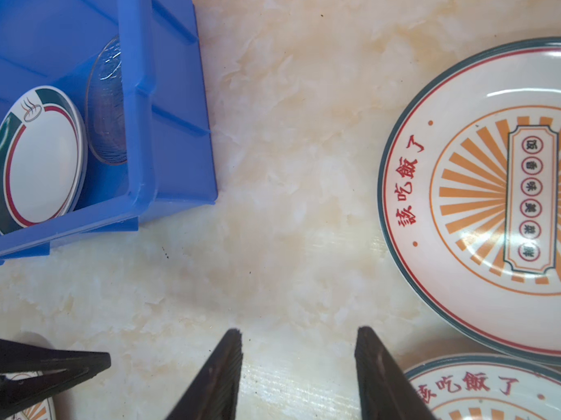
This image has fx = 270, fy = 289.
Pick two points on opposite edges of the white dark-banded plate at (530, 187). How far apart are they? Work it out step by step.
True size ≈ 18.1 cm
Edge pixels: (530, 40), (530, 358)
Apparent size = 358 − 40 = 318 px
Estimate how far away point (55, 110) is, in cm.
33.6
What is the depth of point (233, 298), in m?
0.25
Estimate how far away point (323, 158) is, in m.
0.23
